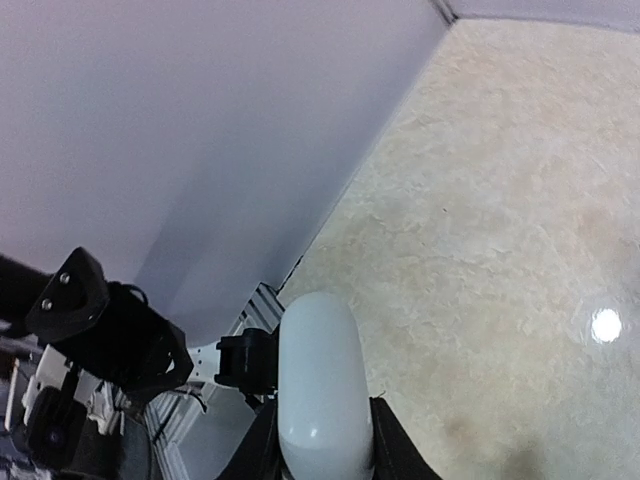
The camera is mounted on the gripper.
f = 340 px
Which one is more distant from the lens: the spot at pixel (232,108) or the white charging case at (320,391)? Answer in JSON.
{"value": "spot at pixel (232,108)"}
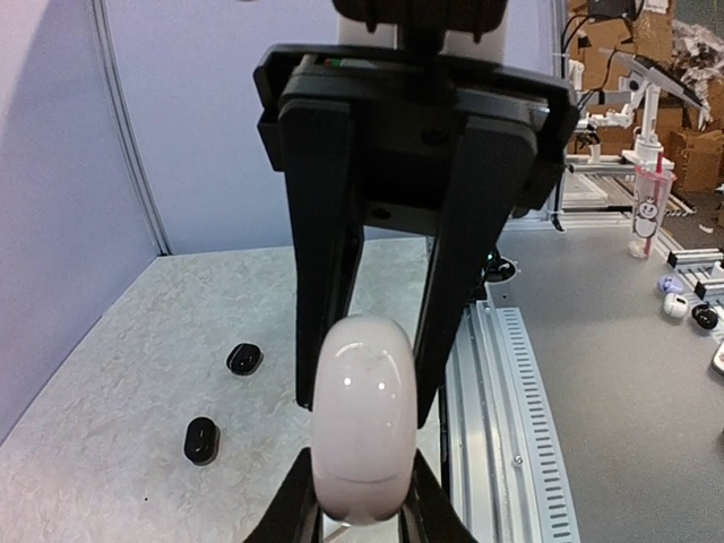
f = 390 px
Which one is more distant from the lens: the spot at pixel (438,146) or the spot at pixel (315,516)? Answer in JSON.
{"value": "spot at pixel (438,146)"}
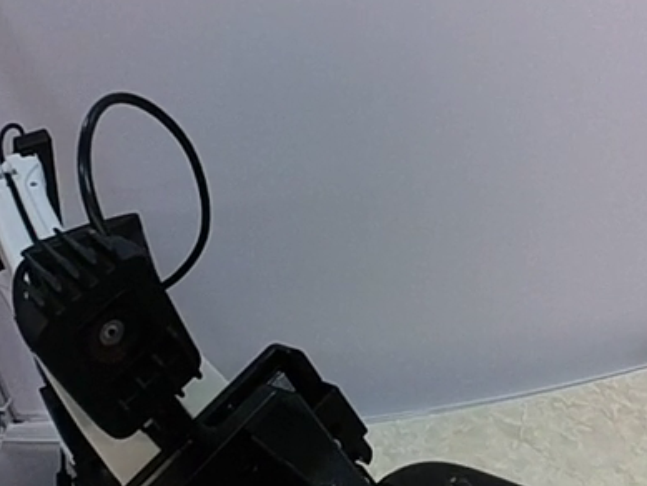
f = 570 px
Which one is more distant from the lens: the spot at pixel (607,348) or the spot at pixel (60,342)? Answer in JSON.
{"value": "spot at pixel (607,348)"}
